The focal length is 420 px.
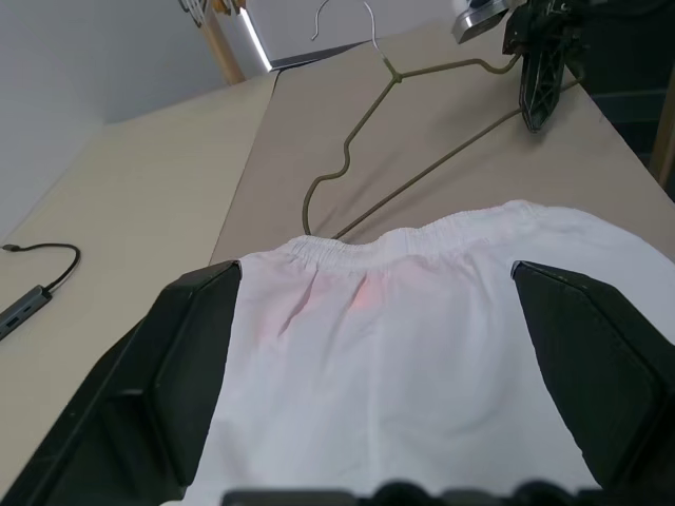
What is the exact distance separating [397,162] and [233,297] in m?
0.351

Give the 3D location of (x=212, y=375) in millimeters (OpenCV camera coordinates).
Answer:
(-25, 24, 81)

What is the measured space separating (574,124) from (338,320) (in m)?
0.283

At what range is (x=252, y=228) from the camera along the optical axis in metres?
0.432

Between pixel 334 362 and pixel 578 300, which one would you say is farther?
pixel 334 362

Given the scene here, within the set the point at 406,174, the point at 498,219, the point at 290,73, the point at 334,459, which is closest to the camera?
the point at 334,459

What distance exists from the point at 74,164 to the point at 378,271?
2.387 ft

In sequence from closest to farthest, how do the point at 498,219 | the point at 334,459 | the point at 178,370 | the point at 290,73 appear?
the point at 178,370 < the point at 334,459 < the point at 498,219 < the point at 290,73

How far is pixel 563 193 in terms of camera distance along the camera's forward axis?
323 millimetres

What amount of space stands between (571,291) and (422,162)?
0.342 meters

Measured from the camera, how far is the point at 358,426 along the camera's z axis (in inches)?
9.48

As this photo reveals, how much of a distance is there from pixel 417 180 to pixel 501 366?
0.666 feet

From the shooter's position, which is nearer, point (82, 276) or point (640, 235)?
point (640, 235)

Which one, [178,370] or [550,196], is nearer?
[178,370]

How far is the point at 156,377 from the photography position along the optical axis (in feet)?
0.200

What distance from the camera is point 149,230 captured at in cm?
50.5

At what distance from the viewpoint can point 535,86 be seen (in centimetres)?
35.5

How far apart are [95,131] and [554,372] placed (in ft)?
3.160

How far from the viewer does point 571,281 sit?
83 mm

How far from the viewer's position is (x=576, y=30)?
0.339 metres

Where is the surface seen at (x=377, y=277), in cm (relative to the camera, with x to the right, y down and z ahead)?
(2.9, 1.8, 31.0)

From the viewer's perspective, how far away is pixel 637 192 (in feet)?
0.985

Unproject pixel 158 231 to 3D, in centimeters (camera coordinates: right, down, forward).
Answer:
(-21.7, -2.8, 49.7)
